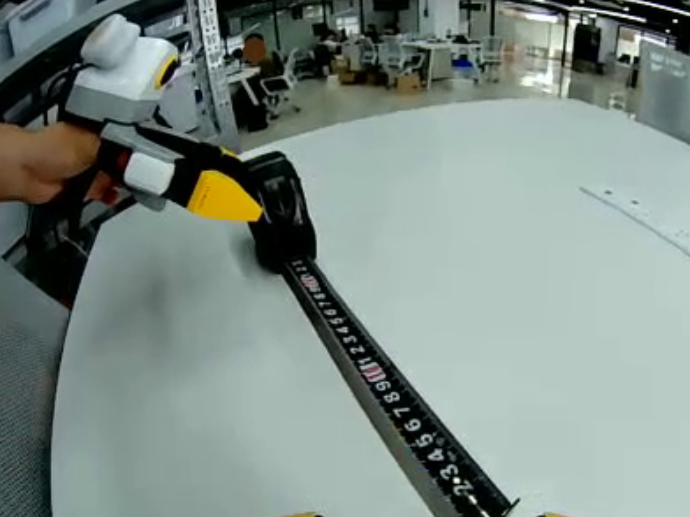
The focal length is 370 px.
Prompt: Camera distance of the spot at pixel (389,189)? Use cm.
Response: I'd say 39.1 cm.

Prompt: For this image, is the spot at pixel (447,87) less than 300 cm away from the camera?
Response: No.

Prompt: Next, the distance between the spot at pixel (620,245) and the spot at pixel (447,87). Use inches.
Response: Somewhere around 187.4 in.

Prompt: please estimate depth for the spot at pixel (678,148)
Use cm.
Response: Looks like 52.4 cm.

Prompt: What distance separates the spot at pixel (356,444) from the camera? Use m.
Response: About 0.166 m.

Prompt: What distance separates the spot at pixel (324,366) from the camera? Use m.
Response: It's 0.210 m away.

